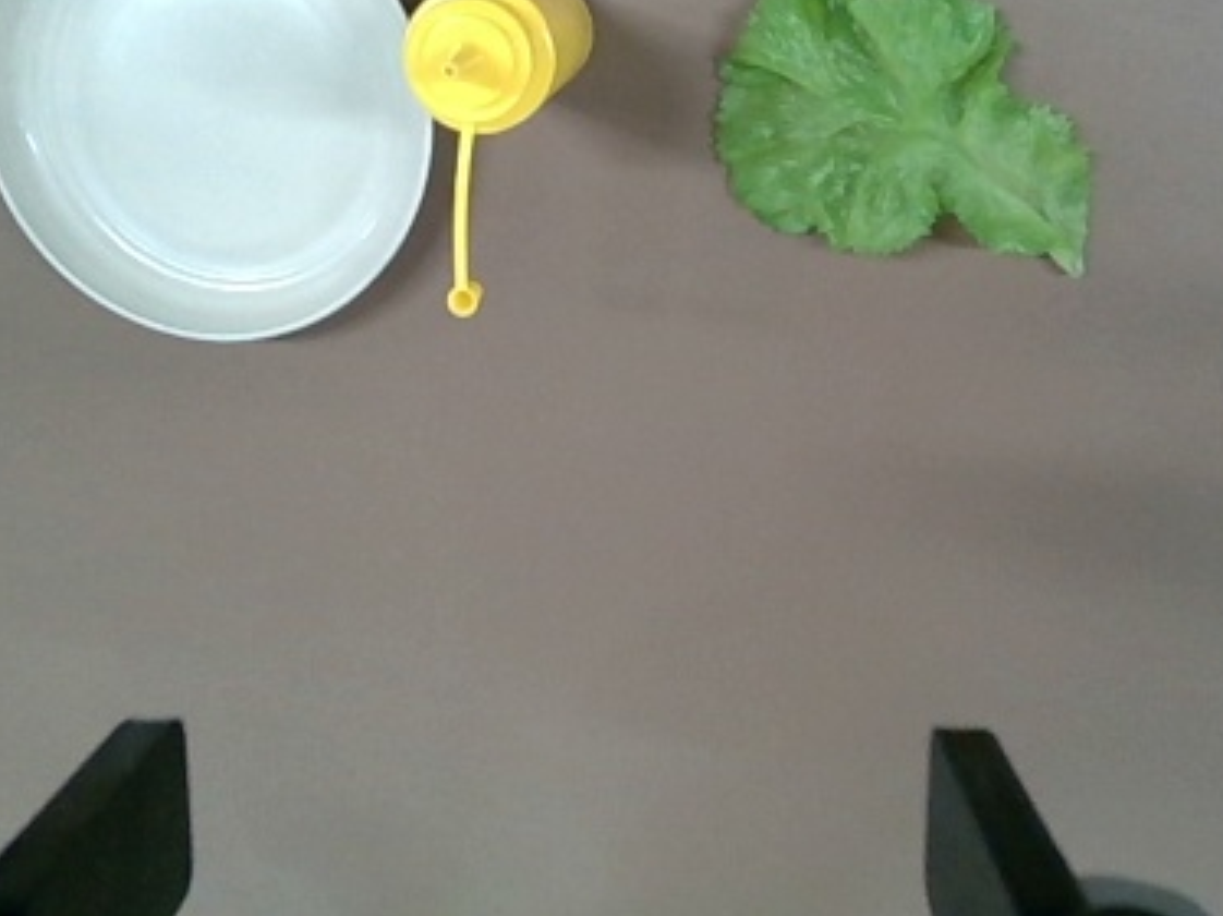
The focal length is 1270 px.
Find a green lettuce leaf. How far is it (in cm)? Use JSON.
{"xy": [874, 125], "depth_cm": 51.2}
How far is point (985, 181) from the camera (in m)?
0.510
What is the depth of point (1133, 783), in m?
0.589
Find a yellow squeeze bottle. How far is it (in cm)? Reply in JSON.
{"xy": [495, 47], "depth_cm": 37.9}
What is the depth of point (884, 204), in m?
0.511
